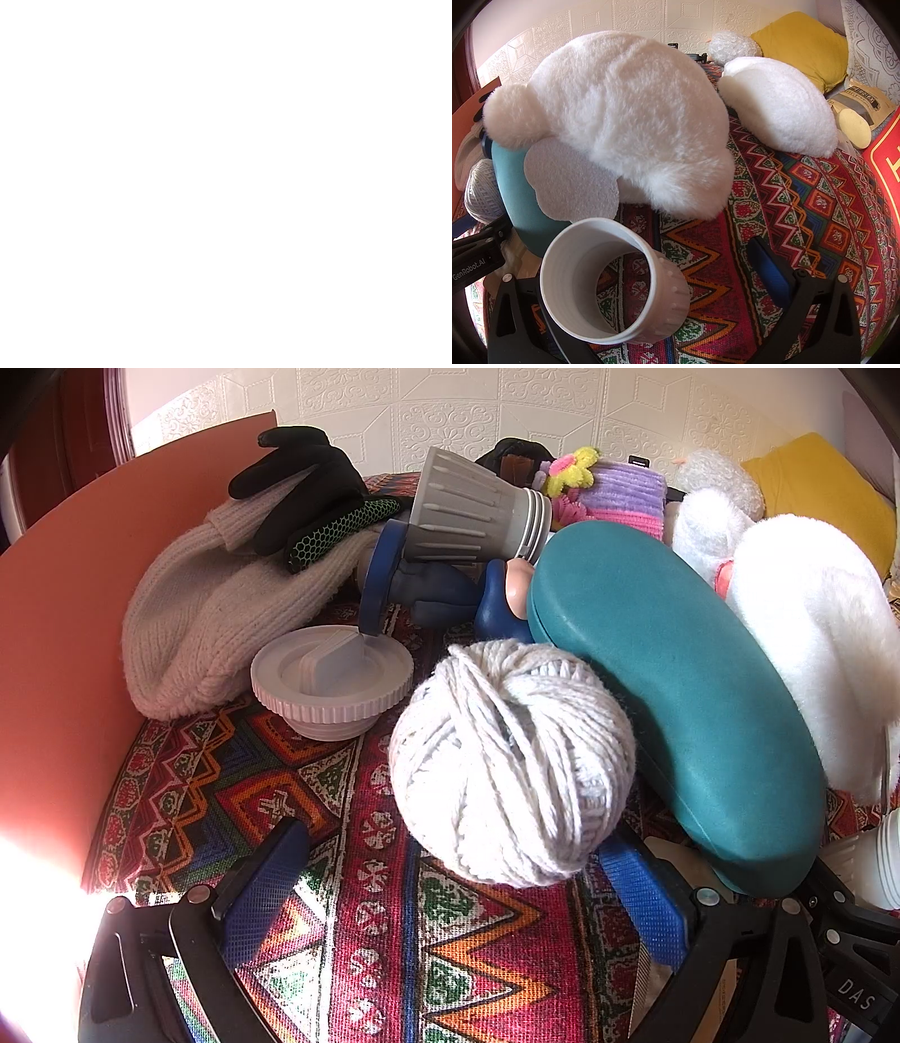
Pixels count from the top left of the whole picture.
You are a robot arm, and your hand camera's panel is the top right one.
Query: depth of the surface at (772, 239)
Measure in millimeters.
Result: 110 millimeters.
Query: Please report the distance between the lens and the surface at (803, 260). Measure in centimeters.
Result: 9.3 centimeters.
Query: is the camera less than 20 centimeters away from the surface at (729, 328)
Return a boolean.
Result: True
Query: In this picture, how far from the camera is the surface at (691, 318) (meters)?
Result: 0.082 meters.
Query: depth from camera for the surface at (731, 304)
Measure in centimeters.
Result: 8.4 centimeters.
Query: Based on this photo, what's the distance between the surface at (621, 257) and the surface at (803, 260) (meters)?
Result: 0.137 meters.
